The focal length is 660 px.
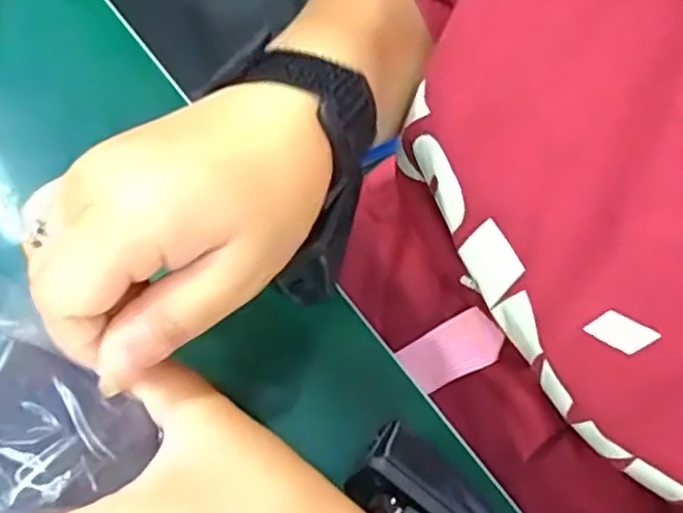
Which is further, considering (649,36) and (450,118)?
(450,118)

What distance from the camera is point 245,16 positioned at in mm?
768

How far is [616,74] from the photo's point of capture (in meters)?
0.197

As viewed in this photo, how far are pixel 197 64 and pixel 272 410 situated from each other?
60.6 cm

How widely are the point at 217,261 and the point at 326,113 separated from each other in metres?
0.065

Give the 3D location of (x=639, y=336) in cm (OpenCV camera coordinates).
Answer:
(8.9, 2.4, 20.2)

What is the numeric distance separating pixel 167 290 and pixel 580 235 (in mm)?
133

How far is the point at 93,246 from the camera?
17.7cm

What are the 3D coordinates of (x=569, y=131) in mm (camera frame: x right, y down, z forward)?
(73, -40, 215)

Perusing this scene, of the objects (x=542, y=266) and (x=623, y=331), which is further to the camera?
(x=542, y=266)

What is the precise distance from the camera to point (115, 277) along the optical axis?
0.590 feet

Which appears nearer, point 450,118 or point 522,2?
point 522,2

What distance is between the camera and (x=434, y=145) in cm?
26.7

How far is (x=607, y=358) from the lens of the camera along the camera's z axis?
0.212 metres

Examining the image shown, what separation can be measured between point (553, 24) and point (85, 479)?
20.0 centimetres

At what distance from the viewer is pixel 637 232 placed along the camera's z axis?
0.200 metres

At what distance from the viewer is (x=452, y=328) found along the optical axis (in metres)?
0.363

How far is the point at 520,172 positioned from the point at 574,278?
0.042 meters

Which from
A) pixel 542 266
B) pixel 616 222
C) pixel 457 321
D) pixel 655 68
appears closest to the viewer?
pixel 655 68

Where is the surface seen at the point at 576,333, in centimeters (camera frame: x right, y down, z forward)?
(7.8, 2.6, 22.2)

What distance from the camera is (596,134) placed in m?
0.206

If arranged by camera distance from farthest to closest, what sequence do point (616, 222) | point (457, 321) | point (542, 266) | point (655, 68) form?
point (457, 321), point (542, 266), point (616, 222), point (655, 68)

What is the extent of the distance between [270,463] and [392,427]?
0.207 ft
